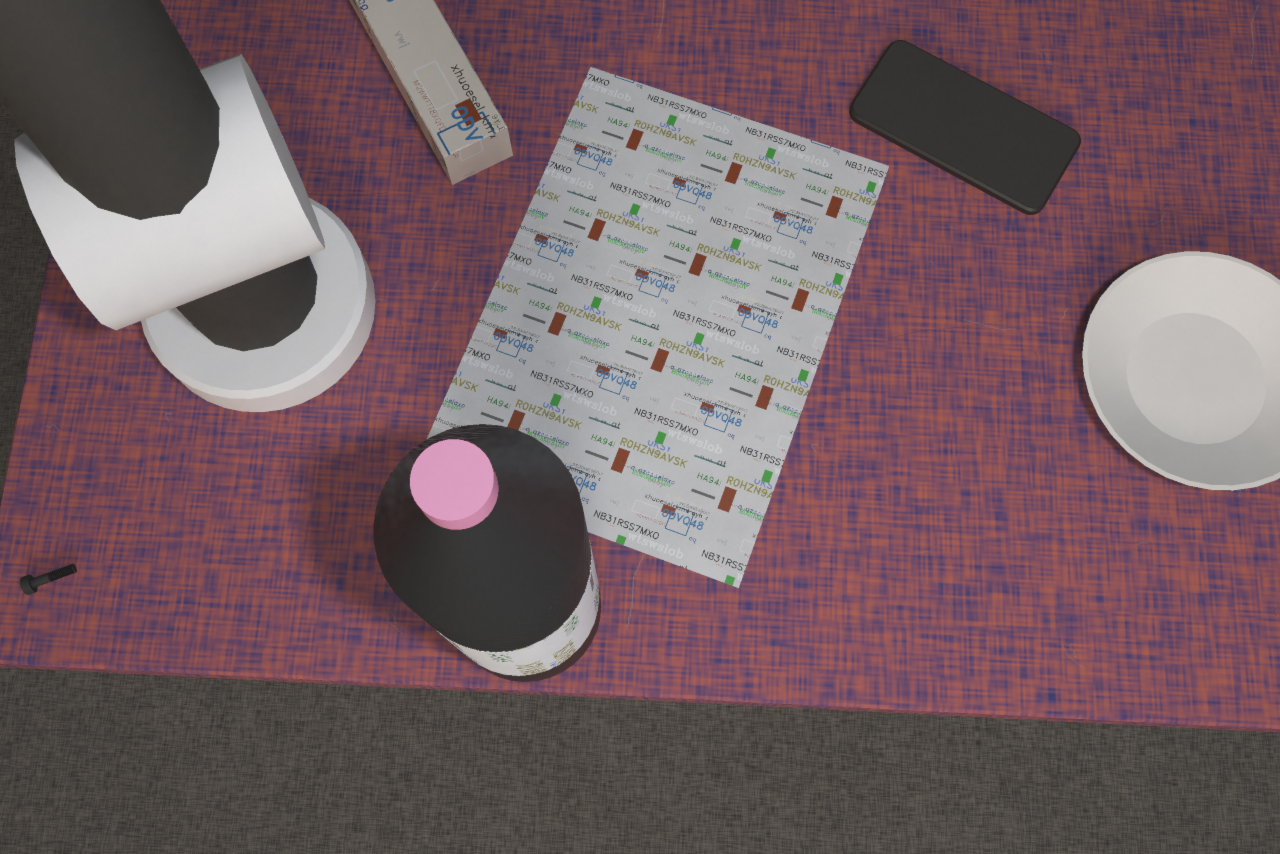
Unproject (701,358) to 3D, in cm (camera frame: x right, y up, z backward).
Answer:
(3.8, 4.3, -79.9)

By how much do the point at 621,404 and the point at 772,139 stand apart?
0.683 feet

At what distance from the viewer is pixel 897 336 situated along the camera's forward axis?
803mm

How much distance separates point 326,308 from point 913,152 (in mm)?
389

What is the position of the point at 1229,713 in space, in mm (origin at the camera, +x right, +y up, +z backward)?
(341, -166, -737)

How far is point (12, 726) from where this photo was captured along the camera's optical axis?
146.9cm

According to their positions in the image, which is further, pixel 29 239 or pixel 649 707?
pixel 29 239

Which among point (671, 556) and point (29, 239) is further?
point (29, 239)

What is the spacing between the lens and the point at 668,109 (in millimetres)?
848

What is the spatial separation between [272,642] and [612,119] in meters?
0.397

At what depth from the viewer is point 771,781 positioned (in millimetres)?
1450

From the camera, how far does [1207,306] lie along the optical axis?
0.801m

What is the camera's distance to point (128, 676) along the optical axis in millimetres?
1485

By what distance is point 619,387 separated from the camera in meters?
0.794

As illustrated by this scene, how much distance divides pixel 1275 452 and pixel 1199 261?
0.126 metres

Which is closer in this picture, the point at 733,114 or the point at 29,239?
the point at 733,114

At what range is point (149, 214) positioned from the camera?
0.602 m
